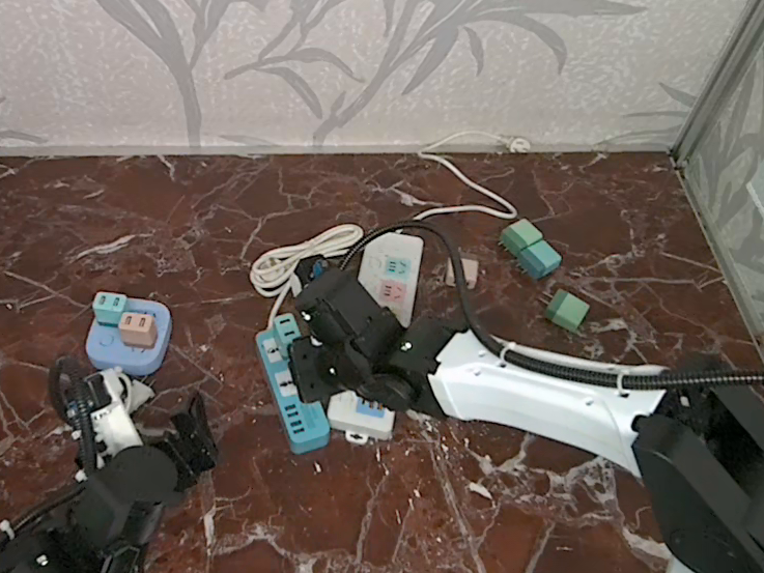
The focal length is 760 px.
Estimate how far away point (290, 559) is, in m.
0.846
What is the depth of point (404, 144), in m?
1.287
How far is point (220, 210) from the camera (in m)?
1.177
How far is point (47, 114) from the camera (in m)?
1.235
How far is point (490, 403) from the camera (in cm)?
60.1
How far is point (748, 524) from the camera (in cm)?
47.7
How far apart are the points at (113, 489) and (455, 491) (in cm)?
45.1
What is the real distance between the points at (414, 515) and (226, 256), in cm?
44.3
